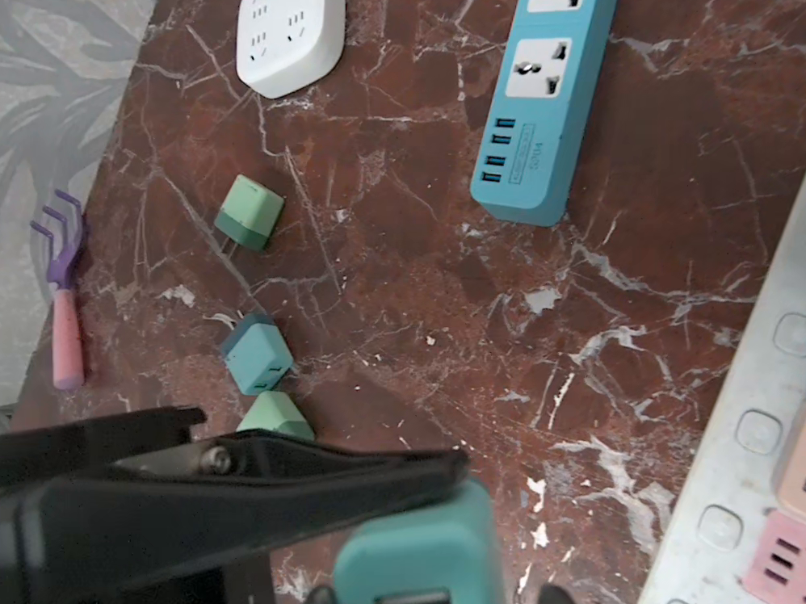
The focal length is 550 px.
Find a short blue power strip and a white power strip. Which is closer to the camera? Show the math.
Short blue power strip: at (524, 168), depth ≈ 31.2 cm
White power strip: at (690, 595), depth ≈ 23.8 cm
Comparison: 23.8 < 31.2
Closer to the camera: white power strip
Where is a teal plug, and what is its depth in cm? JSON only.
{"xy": [416, 575], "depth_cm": 8.6}
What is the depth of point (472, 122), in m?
0.372
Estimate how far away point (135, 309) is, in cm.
53.6
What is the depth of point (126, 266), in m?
0.557
